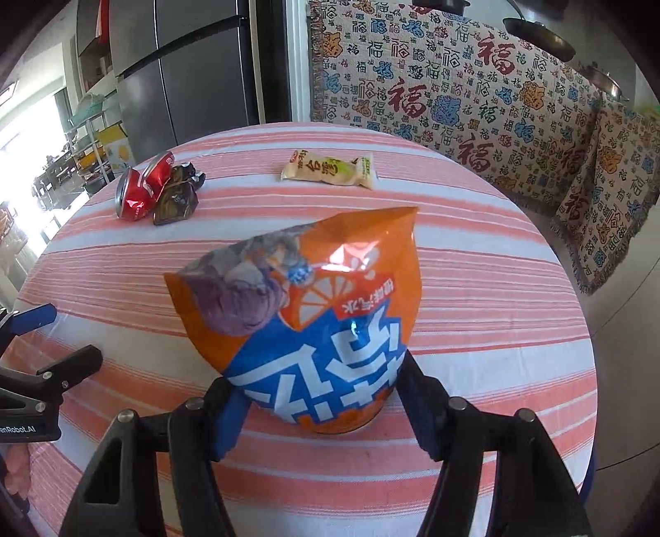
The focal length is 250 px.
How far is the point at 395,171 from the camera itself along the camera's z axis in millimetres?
261

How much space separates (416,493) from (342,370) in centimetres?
7.9

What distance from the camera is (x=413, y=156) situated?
0.972ft

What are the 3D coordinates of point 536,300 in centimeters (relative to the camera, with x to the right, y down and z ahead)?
(16.5, 1.2, 15.0)

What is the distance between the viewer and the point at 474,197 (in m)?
0.238

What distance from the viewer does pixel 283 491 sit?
0.279 feet

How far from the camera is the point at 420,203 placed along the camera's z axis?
22.0 centimetres

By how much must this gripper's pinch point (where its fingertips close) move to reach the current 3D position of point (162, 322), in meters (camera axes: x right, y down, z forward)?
(-0.106, -0.013, 0.009)

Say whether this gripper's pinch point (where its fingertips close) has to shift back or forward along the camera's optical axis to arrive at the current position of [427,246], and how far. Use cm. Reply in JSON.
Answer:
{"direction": "forward", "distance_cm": 5.3}

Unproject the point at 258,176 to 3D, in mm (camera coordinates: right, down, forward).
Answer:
(-73, -116, 251)

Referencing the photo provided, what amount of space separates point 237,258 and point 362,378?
5.3cm

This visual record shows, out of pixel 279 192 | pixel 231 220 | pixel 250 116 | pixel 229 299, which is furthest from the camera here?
pixel 250 116

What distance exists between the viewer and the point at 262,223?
19.6 centimetres

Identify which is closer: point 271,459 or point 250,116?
point 271,459

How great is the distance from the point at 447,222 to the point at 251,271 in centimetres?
19.6

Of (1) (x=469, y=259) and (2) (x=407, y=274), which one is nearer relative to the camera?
(2) (x=407, y=274)

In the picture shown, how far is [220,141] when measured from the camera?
0.344 m

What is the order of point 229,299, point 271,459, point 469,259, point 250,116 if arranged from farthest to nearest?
point 250,116 > point 469,259 > point 271,459 > point 229,299

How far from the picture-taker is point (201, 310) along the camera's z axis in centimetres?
6.4

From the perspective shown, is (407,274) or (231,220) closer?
(407,274)

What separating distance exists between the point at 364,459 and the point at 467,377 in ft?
0.229

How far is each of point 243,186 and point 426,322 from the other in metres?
0.211

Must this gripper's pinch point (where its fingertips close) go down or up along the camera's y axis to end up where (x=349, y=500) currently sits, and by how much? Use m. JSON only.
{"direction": "down", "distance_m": 0.059}

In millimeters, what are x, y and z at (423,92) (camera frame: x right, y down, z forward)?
(282, -557, 547)

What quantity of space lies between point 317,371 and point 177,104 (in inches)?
45.70

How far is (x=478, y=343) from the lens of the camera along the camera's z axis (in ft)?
0.430

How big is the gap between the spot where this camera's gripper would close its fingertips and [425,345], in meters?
0.053
